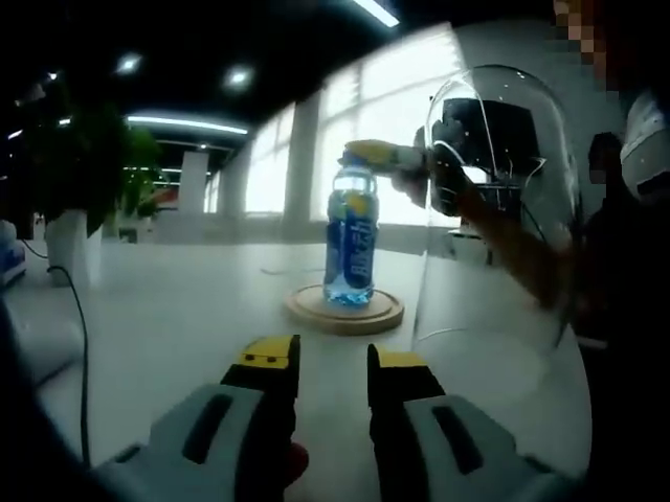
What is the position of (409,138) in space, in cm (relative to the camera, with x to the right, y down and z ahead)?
(54.0, -83.0, 152.9)

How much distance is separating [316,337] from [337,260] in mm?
99

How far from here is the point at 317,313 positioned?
265 millimetres

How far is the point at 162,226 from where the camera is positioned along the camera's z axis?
2.772 feet

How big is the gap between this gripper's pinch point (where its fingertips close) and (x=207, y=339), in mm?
161

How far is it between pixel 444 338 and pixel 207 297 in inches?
14.06

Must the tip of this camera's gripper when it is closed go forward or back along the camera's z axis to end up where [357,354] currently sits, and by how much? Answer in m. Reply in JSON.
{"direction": "forward", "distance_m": 0.077}

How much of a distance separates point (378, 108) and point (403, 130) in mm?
393

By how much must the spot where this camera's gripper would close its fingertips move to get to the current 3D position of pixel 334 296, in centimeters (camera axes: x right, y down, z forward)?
(-0.6, 1.9, 16.7)

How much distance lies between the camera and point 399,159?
10.67 inches

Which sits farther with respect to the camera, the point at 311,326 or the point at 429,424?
the point at 311,326

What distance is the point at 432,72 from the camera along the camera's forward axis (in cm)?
128.3

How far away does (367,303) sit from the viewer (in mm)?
302

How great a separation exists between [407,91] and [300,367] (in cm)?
202.6

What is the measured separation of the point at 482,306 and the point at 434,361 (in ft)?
0.728

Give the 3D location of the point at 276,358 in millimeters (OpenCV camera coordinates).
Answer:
(-27, 48, 82)

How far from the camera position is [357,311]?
276 mm

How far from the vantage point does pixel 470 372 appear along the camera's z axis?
0.500ft

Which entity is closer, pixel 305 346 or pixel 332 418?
pixel 332 418

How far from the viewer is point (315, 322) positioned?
253 mm

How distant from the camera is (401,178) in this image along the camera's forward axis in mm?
306

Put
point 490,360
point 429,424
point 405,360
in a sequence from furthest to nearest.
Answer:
point 490,360
point 405,360
point 429,424

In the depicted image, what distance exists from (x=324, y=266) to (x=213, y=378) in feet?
1.906

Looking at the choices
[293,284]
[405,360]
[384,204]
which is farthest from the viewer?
[384,204]

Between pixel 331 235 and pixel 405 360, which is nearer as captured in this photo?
pixel 405 360

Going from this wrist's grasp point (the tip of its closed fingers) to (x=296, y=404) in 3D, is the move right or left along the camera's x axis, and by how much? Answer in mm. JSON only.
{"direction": "left", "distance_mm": 28}

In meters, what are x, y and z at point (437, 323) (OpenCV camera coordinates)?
(0.135, 0.110, 0.276)
